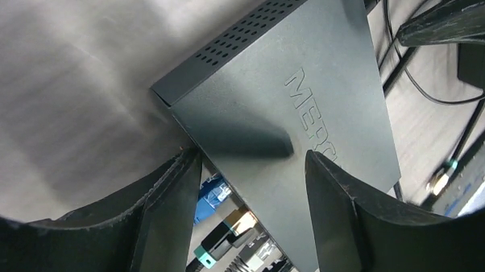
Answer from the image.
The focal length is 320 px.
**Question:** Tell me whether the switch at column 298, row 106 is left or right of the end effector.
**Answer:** right

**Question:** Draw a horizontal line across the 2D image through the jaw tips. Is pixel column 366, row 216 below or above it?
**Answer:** below

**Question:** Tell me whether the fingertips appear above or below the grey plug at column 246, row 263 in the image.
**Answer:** above

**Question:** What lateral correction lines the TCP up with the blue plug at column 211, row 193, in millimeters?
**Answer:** 18 mm left

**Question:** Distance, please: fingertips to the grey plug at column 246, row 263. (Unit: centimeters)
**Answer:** 6 cm

